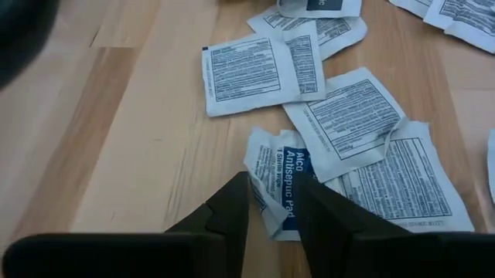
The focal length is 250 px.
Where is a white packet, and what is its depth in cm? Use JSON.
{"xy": [346, 123], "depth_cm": 11.9}
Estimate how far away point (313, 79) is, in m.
0.131
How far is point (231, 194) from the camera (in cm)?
8.1
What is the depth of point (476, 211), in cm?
9.9
